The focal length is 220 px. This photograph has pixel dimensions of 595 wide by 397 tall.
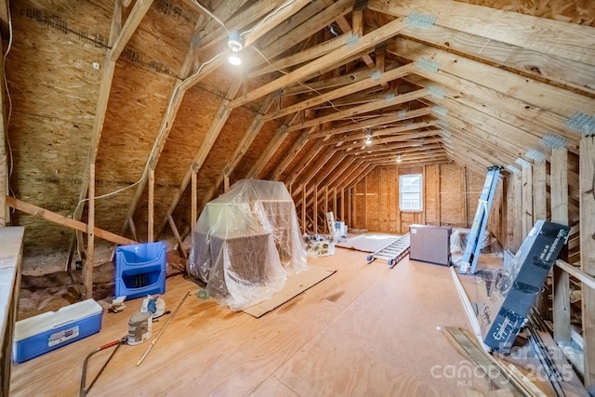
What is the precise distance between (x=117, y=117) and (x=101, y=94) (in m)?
0.33

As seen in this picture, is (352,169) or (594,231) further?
(352,169)

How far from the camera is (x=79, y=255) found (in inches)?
124

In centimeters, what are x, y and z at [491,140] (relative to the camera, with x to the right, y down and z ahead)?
(236, -70, 265)

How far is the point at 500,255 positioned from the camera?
4.50 meters

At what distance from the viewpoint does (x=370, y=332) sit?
2051 mm

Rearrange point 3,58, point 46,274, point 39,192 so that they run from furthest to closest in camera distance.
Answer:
point 46,274
point 39,192
point 3,58

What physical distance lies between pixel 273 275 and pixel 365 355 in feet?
5.45

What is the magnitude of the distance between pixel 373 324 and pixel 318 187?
491cm

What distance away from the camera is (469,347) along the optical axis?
5.97 ft

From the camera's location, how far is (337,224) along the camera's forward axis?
22.4ft

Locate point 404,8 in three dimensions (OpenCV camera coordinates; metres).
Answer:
(0.69, -1.21, 1.39)

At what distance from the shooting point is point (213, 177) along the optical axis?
4.01 metres

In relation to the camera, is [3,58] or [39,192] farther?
[39,192]

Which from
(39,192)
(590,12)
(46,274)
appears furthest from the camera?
(46,274)

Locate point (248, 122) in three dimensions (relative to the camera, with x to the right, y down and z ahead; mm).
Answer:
(-784, -1224, 3494)

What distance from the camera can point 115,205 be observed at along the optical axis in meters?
3.19

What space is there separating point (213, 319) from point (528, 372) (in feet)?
8.73

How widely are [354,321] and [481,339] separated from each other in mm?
1076

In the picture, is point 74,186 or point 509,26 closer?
point 509,26

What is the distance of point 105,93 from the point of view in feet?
6.66

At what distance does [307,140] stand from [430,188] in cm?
492

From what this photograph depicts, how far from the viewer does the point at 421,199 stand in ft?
23.6
